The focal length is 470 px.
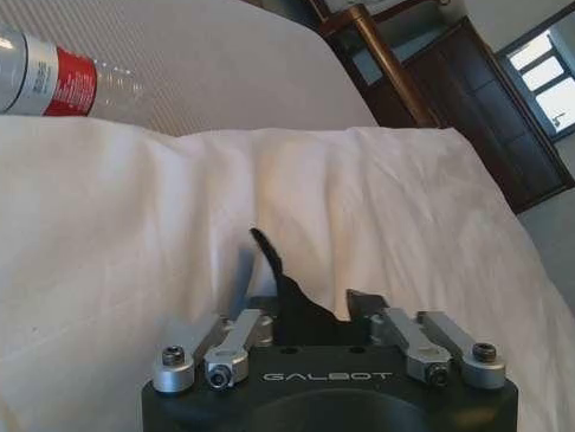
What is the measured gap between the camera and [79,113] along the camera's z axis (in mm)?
377

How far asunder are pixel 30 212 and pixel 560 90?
3.40 metres

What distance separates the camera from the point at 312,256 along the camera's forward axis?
283 mm

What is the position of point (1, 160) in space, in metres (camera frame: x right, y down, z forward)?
(-0.091, -0.018, 0.148)

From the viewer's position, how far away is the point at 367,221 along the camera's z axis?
38.9 cm

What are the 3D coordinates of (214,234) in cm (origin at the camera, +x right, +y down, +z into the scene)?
(-3.2, 0.8, 21.0)

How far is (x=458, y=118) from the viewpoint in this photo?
279.2 cm

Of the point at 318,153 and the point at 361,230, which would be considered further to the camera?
the point at 318,153

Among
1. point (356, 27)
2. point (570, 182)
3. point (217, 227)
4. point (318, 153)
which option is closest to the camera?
point (217, 227)

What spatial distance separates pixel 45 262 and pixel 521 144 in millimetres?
2952

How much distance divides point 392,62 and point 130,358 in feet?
4.84

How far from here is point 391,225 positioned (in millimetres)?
442

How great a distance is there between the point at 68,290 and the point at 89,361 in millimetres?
22

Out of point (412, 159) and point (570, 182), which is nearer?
point (412, 159)

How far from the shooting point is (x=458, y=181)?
94.8 centimetres

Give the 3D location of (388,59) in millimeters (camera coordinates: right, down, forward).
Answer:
(323, -498, 1471)

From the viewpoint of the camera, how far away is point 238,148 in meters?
0.30

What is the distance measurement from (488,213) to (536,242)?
249.7cm

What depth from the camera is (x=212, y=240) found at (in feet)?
0.68

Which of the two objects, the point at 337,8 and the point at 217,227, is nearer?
the point at 217,227

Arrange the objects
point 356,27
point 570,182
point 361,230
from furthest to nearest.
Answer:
point 570,182
point 356,27
point 361,230

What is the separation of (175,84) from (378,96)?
8.246 ft

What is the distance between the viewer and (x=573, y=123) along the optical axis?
2.91m
